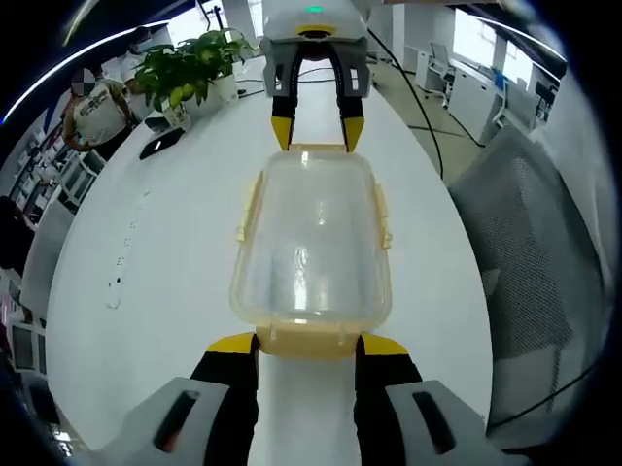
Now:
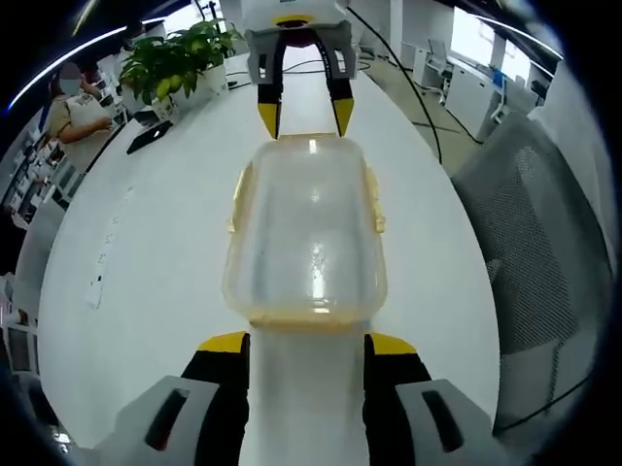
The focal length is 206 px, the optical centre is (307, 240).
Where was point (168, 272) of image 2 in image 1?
[182, 277]
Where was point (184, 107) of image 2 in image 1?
[195, 114]
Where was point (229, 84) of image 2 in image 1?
[239, 93]
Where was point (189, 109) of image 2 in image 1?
[199, 116]
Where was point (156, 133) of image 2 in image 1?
[169, 140]
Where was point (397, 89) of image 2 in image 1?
[399, 94]
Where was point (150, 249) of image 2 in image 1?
[164, 254]
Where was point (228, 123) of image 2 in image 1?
[239, 133]
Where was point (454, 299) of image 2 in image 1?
[450, 308]
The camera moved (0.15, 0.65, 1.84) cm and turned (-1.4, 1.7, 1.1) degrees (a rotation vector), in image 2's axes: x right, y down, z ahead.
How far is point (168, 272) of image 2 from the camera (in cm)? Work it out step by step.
Match in image 1: (182, 277)
Lens distortion: too large to triangulate
Depth by eye ≈ 21.2 cm
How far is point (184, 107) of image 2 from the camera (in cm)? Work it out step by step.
Match in image 1: (195, 114)
Lens distortion: too large to triangulate
Depth by eye ≈ 45.3 cm
